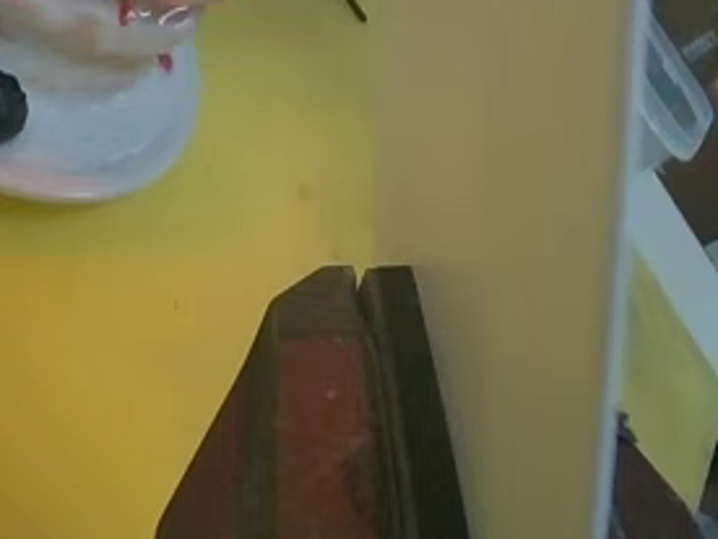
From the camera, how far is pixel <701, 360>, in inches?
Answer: 28.9 in
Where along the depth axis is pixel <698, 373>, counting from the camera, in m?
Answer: 0.708 m
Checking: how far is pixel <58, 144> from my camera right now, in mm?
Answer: 172 mm
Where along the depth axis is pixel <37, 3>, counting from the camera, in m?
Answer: 0.159 m
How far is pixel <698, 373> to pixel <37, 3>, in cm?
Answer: 62.7 cm
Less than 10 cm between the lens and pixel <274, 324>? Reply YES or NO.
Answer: YES
